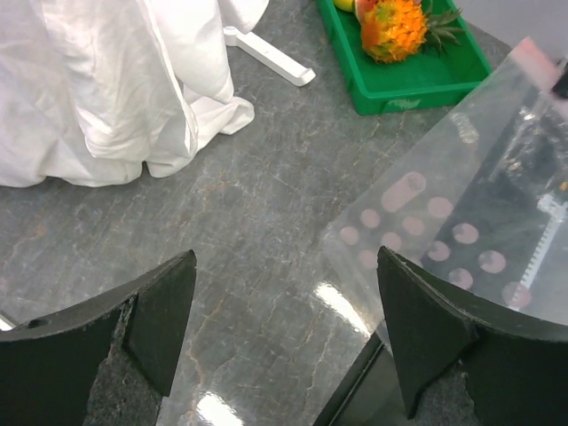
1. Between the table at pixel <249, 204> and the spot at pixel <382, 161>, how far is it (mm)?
230 mm.
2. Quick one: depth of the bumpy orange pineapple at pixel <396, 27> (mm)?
561 mm.
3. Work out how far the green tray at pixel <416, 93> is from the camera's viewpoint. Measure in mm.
552 mm.
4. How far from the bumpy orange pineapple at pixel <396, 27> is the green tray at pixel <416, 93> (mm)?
116 mm.
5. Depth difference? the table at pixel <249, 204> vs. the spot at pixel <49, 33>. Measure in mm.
285 mm.
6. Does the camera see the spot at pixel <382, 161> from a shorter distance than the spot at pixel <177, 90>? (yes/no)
No.
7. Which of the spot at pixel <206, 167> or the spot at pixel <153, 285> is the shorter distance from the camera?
The spot at pixel <153, 285>.
